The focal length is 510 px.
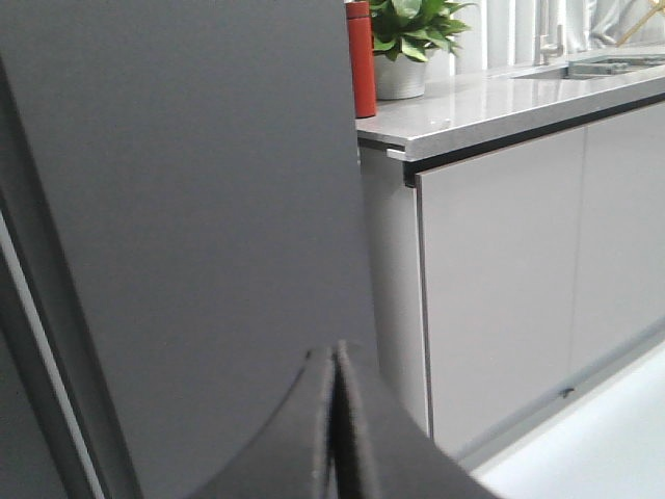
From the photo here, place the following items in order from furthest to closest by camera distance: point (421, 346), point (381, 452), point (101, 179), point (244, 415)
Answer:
1. point (421, 346)
2. point (244, 415)
3. point (101, 179)
4. point (381, 452)

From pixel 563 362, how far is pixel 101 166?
1.311 meters

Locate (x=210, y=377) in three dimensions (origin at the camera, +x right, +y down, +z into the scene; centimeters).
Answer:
(-18.8, 20.7, 76.1)

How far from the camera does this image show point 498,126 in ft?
3.294

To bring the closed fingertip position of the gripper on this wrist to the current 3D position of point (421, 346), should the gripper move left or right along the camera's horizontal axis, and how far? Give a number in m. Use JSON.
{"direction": "right", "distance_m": 0.184}

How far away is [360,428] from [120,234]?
2.039 ft

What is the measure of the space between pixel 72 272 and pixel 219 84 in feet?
0.970

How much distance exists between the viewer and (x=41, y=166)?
568 millimetres

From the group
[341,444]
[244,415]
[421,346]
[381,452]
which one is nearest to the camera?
[381,452]

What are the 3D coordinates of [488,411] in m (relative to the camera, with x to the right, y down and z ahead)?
(0.386, 0.437, 1.298)

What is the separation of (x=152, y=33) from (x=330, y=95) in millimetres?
261

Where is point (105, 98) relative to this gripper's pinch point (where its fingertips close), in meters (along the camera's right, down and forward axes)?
(-0.268, -0.194, 0.475)

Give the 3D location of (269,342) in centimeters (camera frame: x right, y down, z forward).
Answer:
(-10.7, 16.5, 80.9)

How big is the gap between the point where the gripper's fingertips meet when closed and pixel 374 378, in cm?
1.6

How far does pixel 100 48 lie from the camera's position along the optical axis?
57.7cm

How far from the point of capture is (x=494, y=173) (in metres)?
1.098

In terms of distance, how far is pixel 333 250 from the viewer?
2.741 feet

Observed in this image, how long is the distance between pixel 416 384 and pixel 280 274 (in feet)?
1.770

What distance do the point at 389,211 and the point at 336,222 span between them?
0.241 m

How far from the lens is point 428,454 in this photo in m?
0.074

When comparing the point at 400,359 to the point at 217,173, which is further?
the point at 400,359

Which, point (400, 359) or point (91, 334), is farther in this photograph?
point (400, 359)

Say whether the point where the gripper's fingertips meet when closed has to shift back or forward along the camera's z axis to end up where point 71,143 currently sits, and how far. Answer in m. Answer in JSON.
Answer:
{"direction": "forward", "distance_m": 0.466}

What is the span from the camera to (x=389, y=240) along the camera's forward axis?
1066 millimetres

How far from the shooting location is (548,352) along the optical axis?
1.386 metres

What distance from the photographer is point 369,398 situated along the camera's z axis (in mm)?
89

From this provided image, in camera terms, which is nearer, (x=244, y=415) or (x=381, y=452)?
(x=381, y=452)
